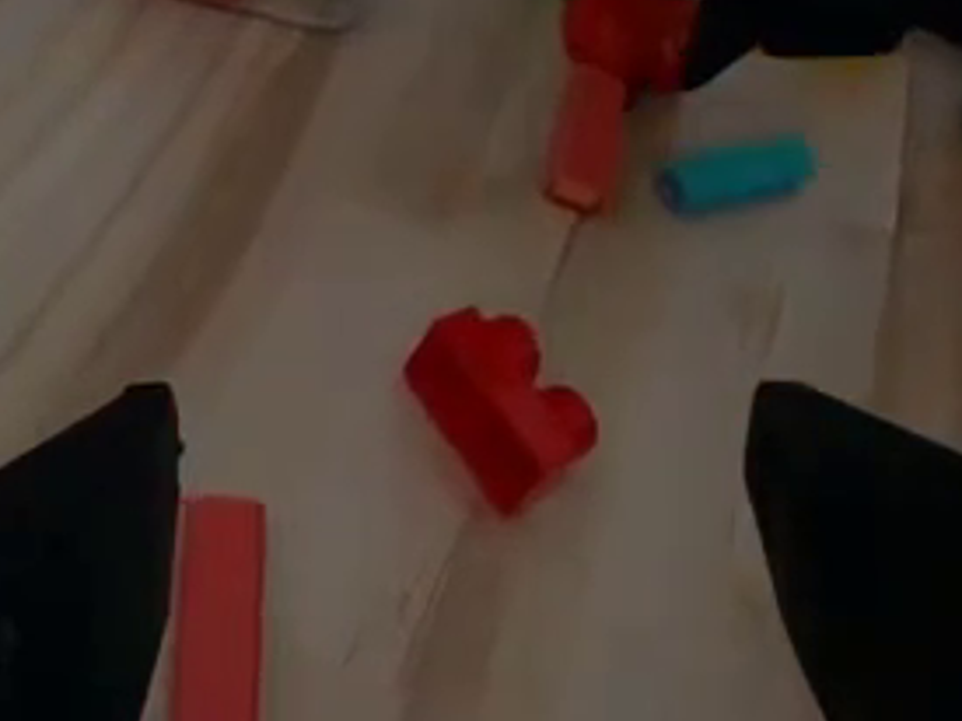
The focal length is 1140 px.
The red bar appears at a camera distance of 325 mm.
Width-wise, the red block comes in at 38 mm.
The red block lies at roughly 369 mm from the camera.
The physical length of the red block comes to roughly 63 mm.
